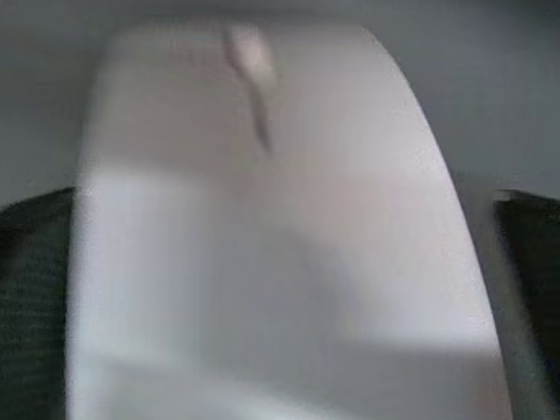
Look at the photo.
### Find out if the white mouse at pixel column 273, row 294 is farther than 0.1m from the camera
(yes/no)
no

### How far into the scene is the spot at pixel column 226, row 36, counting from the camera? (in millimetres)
~105mm

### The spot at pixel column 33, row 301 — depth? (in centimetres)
~7.3cm

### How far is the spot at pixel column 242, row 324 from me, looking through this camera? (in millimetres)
~79mm

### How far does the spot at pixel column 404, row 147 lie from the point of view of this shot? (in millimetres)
~99mm

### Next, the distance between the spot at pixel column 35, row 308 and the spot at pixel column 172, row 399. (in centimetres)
~1.9cm

